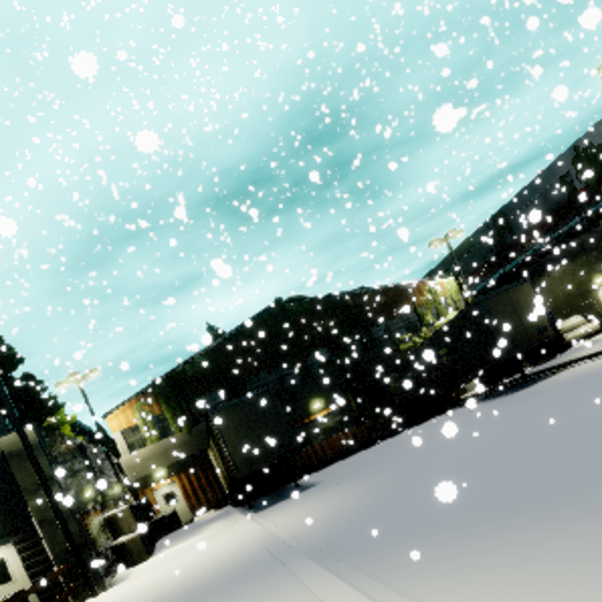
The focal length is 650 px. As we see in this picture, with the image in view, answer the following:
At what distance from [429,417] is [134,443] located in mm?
17584

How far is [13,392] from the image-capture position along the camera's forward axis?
3574cm

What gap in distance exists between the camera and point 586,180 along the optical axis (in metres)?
39.5

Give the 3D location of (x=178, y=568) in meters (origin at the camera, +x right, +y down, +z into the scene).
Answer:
(-2.95, 6.46, 14.70)

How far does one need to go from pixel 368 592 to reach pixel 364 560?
2001 mm

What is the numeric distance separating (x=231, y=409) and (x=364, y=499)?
10.4m

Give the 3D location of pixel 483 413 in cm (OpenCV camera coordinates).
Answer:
(683, 427, 2341)

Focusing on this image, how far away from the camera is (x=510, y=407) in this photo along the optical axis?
21.4 metres

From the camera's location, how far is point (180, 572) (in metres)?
13.8

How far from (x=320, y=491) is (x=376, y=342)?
21935 millimetres

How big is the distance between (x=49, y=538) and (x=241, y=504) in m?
18.6

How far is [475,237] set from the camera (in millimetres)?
53023

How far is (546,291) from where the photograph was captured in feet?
153

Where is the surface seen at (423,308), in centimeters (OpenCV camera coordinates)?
(815, 81, 4323)

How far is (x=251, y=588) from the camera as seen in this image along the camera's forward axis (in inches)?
345

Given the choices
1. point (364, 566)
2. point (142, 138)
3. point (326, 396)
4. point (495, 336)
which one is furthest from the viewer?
point (326, 396)

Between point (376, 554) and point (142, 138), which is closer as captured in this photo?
point (142, 138)

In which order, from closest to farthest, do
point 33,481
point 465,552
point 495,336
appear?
point 465,552 < point 33,481 < point 495,336

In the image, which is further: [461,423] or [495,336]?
[495,336]

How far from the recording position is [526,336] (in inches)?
1056

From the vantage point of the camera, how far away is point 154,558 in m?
19.9

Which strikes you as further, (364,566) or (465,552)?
(364,566)

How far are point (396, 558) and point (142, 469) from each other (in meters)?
31.8
